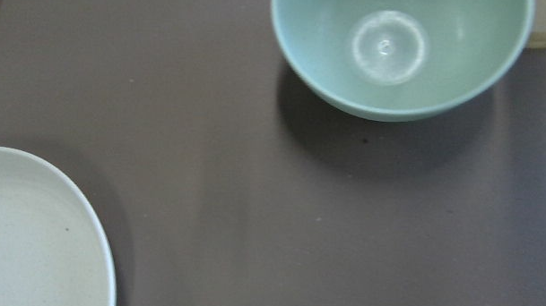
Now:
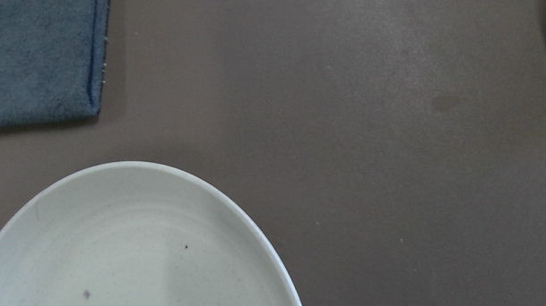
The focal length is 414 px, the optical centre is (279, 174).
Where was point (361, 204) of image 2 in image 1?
[135, 186]
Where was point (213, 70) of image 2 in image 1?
[60, 66]
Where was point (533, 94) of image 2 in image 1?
[269, 127]
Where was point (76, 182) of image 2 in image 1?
out of view
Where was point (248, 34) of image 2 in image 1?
[92, 43]
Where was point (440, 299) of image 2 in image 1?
[168, 261]
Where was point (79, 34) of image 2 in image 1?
out of view
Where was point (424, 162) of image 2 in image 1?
[185, 163]
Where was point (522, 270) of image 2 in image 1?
[225, 249]
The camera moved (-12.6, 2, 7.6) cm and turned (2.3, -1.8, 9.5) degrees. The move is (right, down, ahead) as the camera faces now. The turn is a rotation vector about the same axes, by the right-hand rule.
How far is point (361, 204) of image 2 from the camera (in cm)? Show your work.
In image 1: (135, 186)
Lens distortion: small
Without the rotation = (135, 186) rotated by (-2.3, 1.8, -9.5) degrees = (154, 225)
Disparity in x = 154 - 361 = -207 px
Pixels from centre = 154 - 279 = -125 px
Depth = (focal length * move right - pixels from centre * move ahead) / disparity = (414 * (-12.6) - (-125) * 7.6) / (-207) = (-5216.4 - (-950)) / (-207) = -4266.4 / (-207) = 20.6 cm
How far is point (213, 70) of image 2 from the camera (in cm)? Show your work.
In image 1: (60, 66)
Lens distortion: small
Without the rotation = (60, 66) rotated by (-2.3, 1.8, -9.5) degrees = (65, 121)
Disparity in x = 65 - 213 = -148 px
Pixels from centre = 65 - 279 = -214 px
Depth = (focal length * move right - pixels from centre * move ahead) / disparity = (414 * (-12.6) - (-214) * 7.6) / (-148) = (-5216.4 - (-1626.4)) / (-148) = -3590 / (-148) = 24.3 cm
